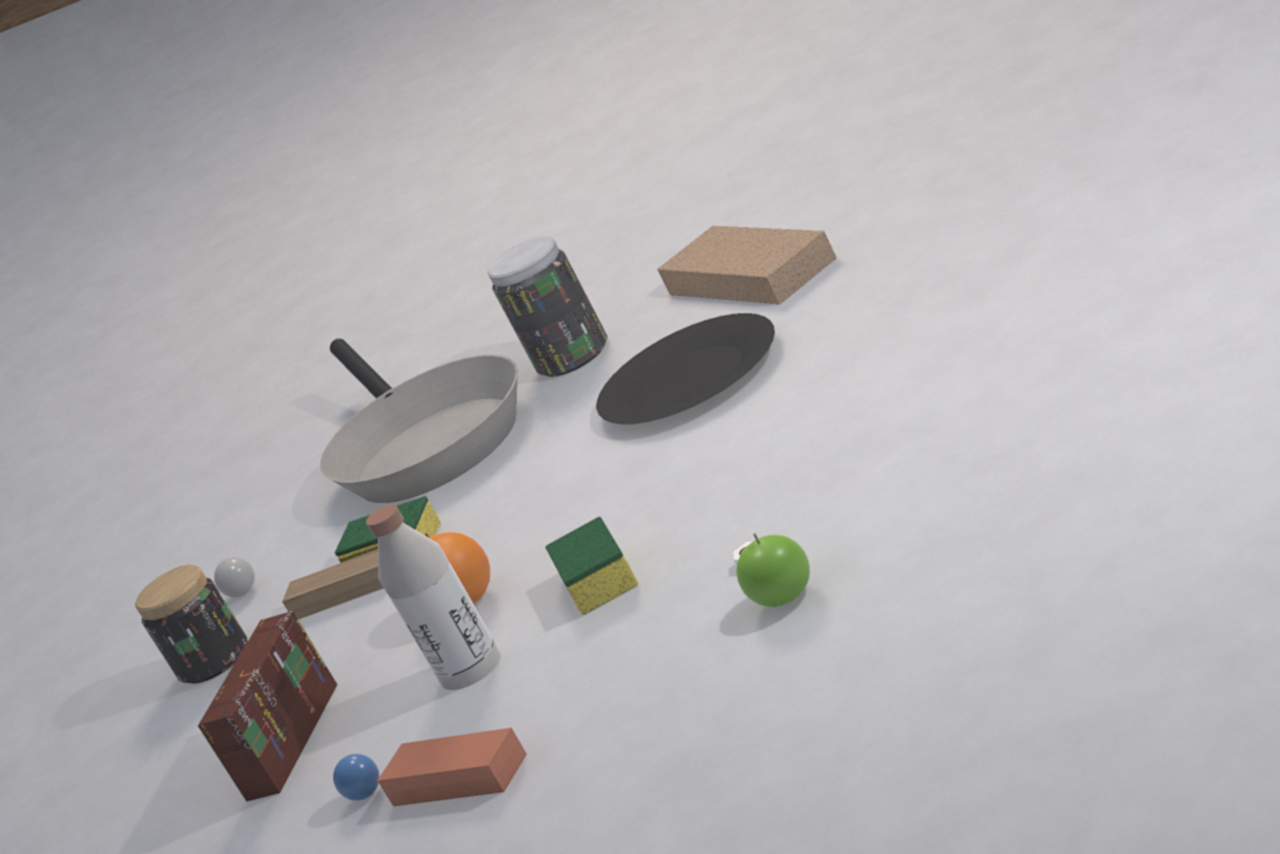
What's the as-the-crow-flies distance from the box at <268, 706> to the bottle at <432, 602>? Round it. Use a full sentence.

In the real scene, the box at <268, 706> and the bottle at <432, 602> are separated by 0.2 meters, point to point.

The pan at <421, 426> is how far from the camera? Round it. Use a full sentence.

Seen from the camera, the pan at <421, 426> lies at a depth of 2.8 meters.

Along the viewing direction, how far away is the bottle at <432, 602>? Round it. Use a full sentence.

The distance from the camera to the bottle at <432, 602> is 2.2 meters.

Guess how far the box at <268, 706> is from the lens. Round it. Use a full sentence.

The camera sees the box at <268, 706> at a depth of 2.2 meters.

